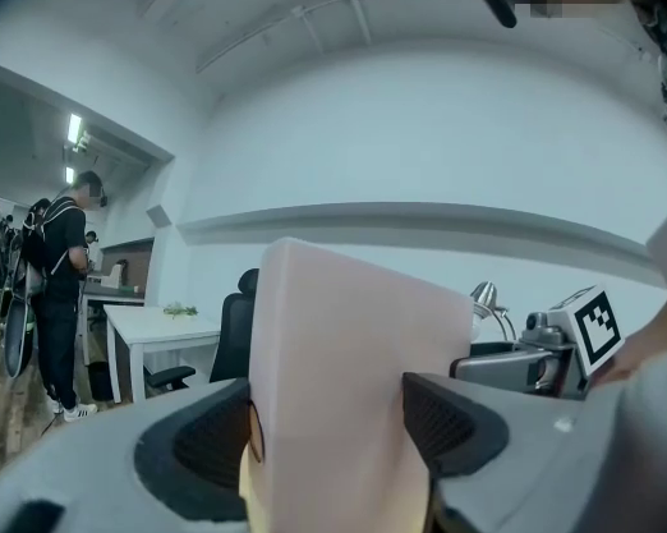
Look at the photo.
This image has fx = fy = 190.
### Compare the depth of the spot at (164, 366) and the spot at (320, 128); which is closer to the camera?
spot at (320, 128)

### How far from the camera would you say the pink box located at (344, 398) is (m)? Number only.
0.074

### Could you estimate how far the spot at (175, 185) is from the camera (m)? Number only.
1.362

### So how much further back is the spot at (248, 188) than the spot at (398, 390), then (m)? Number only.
1.032

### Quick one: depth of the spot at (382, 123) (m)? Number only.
0.904

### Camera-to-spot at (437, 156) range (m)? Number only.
0.779

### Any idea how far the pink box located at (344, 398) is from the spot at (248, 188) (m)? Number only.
1.300

